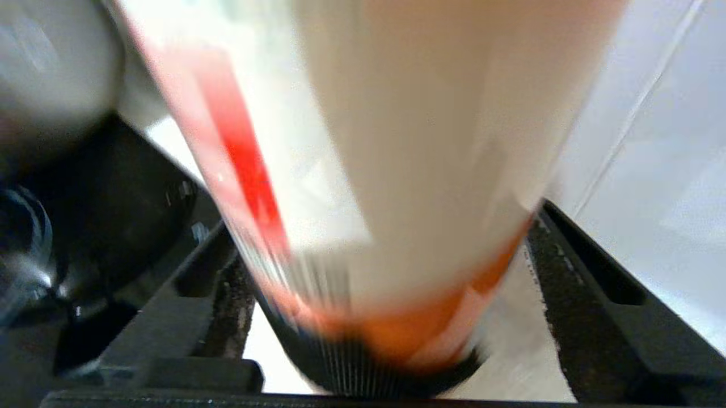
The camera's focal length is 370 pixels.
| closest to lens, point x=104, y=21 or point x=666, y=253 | point x=666, y=253 |
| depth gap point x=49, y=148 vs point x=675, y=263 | 11.7 centimetres |
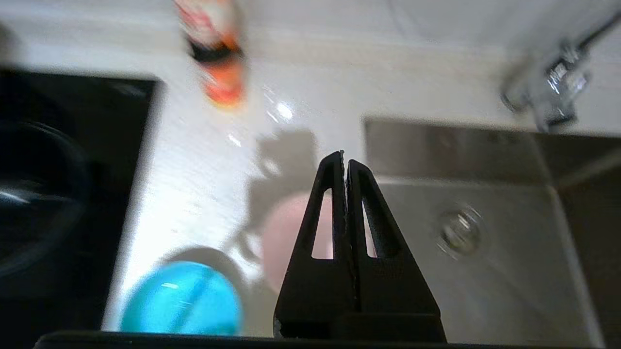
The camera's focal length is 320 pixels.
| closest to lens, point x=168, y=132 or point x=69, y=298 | point x=69, y=298 |
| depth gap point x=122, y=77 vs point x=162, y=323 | 10.7 centimetres |
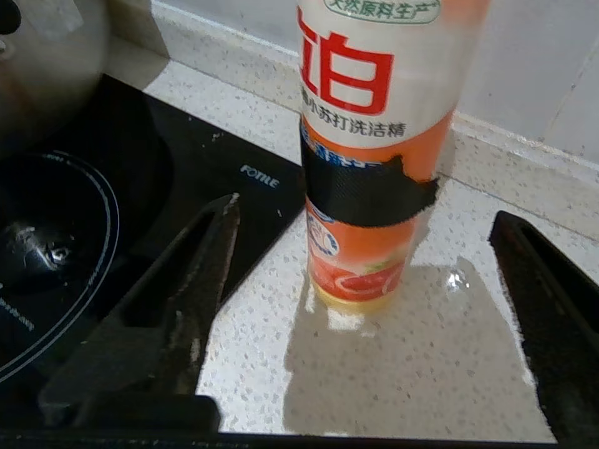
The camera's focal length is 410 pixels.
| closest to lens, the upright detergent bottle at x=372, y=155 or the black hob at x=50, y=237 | the upright detergent bottle |
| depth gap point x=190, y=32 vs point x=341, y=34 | 24.8 centimetres |
